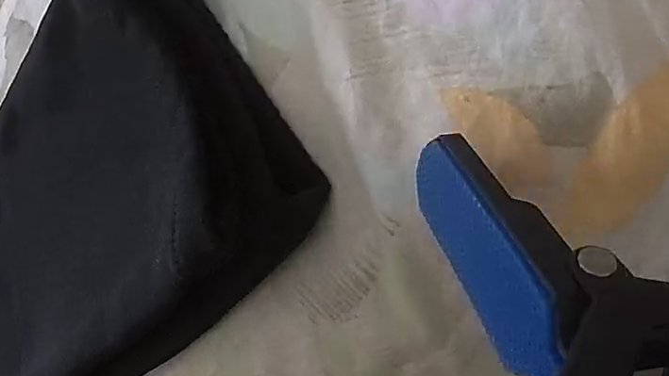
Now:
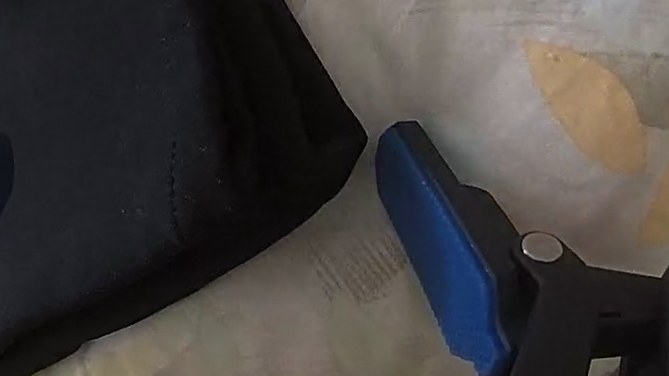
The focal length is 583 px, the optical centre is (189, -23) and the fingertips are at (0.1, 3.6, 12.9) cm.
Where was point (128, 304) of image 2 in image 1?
[161, 341]
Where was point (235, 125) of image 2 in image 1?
[221, 186]
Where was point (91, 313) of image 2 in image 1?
[133, 353]
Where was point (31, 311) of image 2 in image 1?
[85, 358]
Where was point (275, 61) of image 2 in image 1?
[249, 132]
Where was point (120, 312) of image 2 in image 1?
[156, 349]
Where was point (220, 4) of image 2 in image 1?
[209, 92]
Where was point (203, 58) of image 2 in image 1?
[195, 136]
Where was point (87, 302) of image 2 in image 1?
[127, 343]
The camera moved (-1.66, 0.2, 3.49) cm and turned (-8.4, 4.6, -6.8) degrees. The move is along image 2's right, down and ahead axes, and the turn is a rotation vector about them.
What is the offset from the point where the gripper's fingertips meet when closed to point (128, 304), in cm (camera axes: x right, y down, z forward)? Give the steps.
In image 1: (161, 341)
Lens distortion: too large to triangulate
Depth: about 12.7 cm
Right of the camera: about -1.5 cm
Down from the camera: about 8.1 cm
From the fingertips = (right, down, depth) - fingertips = (-1.5, 8.1, 12.7) - (0.1, 3.6, 12.9) = (-1.6, 4.5, -0.2) cm
Is that point where the fingertips would close? no
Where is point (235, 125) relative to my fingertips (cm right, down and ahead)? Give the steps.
In image 1: (221, 186)
Lens distortion: small
Corrected for the turn = (221, 186) rotated by (8.4, -4.6, 6.8) degrees = (155, 93)
Shift in x = 155 - 235 = -80 px
Pixels from centre = 155 - 189 = -34 px
Depth = (focal length * move right - pixels from centre * move ahead) / shift = (583 * (-1.66) - (-34) * 3.49) / (-80) = (-967.78 - (-118.66)) / (-80) = -849.12 / (-80) = 10.6 cm
Right of the camera = (x - centre x) * depth / focal length = (235 - 189) * 10.6 / 583 = 0.8 cm
Down from the camera = (y - centre y) * depth / focal length = (125 - (-23)) * 10.6 / 583 = 2.7 cm
From the fingertips = (right, down, depth) - fingertips = (0.8, 2.7, 10.6) - (0.1, 3.6, 12.9) = (0.7, -0.9, -2.3) cm
Is that point where the fingertips would close? maybe
